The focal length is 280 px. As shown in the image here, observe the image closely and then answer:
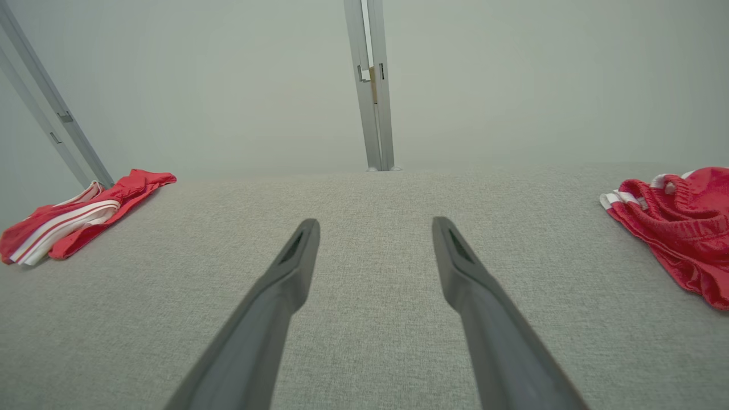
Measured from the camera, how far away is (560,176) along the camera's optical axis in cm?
38.7

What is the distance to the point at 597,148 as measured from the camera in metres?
0.659

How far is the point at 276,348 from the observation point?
7.0 cm

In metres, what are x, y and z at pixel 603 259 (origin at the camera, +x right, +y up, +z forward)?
(0.218, -0.051, 0.250)

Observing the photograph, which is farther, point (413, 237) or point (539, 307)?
point (413, 237)

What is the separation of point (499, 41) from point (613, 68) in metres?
0.245

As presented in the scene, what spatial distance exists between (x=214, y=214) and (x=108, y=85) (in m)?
0.765

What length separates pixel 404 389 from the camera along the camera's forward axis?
18.5 centimetres

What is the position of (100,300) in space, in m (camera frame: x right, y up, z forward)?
(-0.281, -0.103, 0.288)

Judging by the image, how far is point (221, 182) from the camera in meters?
0.526

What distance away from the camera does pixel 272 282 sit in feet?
0.255

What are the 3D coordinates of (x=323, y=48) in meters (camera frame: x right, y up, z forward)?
(-0.096, 0.365, 0.653)

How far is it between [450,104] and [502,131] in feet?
0.467

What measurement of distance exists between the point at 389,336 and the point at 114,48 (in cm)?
102.1

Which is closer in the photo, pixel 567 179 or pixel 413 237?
pixel 413 237

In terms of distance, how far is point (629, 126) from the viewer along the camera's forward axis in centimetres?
62.0

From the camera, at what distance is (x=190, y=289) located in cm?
28.2

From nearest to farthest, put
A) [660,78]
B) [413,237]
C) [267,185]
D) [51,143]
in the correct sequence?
[413,237], [267,185], [660,78], [51,143]

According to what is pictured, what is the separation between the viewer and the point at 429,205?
35.3 centimetres

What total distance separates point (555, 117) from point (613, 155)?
17.8 cm

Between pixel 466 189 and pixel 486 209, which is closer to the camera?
pixel 486 209

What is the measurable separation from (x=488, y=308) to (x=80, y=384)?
328 mm

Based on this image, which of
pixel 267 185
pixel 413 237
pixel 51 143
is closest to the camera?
pixel 413 237
